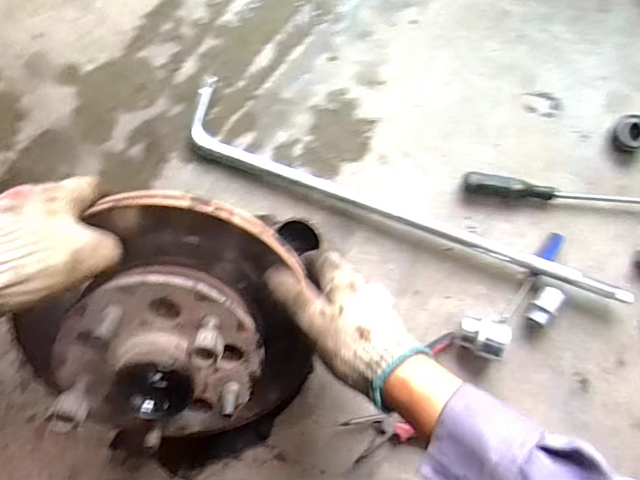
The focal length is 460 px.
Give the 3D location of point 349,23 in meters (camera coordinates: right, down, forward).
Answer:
(0.035, -0.253, 0.540)

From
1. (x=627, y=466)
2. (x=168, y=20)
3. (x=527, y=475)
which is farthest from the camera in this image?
(x=168, y=20)

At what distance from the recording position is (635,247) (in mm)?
494

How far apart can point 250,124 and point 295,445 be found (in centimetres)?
35.1

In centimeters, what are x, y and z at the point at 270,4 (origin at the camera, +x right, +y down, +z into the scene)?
(-5.7, -27.5, 54.6)

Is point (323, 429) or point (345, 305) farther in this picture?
point (323, 429)

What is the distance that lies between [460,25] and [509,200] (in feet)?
0.713

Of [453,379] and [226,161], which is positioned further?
[226,161]

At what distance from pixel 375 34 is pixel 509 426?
1.444ft

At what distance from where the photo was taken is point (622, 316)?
49.0 centimetres

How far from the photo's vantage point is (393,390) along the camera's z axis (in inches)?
12.64

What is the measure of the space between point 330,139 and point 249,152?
0.091 metres

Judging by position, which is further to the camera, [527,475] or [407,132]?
[407,132]

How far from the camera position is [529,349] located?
1.607 ft

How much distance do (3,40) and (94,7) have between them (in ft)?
0.357

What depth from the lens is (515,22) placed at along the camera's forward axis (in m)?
0.537

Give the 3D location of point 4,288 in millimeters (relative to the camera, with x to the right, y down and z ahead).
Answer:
(-181, 28, 276)

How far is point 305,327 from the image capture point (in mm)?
349

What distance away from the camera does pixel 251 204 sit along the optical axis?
51.6cm

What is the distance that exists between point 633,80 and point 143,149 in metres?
0.569

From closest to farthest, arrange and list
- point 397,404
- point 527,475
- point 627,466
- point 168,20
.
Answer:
1. point 527,475
2. point 397,404
3. point 627,466
4. point 168,20

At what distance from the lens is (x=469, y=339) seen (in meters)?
0.457

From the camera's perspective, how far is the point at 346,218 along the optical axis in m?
0.514
